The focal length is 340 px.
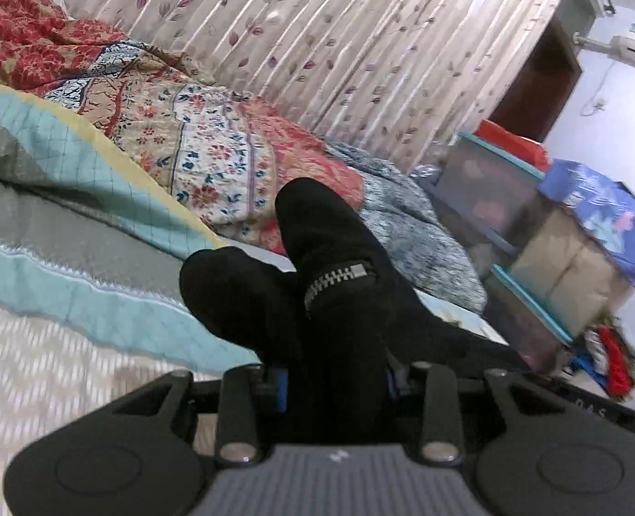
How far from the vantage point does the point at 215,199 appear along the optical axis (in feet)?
1.62

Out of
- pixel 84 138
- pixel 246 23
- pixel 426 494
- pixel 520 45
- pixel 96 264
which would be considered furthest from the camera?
pixel 520 45

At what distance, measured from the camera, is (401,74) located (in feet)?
3.83

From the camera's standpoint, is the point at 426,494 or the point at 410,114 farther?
the point at 410,114

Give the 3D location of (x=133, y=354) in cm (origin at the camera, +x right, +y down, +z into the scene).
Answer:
(-17.4, 8.8, 28.1)

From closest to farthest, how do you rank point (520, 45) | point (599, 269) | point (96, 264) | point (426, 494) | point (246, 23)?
1. point (426, 494)
2. point (96, 264)
3. point (599, 269)
4. point (246, 23)
5. point (520, 45)

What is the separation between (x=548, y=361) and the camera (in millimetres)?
803

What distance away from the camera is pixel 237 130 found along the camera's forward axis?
57.4cm

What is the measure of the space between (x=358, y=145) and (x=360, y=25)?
488mm

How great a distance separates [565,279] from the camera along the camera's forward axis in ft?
2.63

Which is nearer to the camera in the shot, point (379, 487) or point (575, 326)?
point (379, 487)

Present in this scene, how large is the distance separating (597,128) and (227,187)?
6.930ft

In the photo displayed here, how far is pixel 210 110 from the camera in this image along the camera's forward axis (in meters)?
0.61

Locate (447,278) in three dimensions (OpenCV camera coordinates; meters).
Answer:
(0.339, 0.052, 0.852)

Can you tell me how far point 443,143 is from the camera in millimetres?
1394

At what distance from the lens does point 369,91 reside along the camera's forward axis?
117.8cm

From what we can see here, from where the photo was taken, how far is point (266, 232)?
568 millimetres

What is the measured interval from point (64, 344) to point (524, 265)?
111.2cm

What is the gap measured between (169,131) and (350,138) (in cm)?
93.2

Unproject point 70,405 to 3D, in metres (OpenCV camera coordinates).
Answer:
(-0.191, 0.109, 0.194)

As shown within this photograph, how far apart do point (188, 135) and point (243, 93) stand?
1.206ft

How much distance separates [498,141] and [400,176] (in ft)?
1.89

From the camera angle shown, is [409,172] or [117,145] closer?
[117,145]
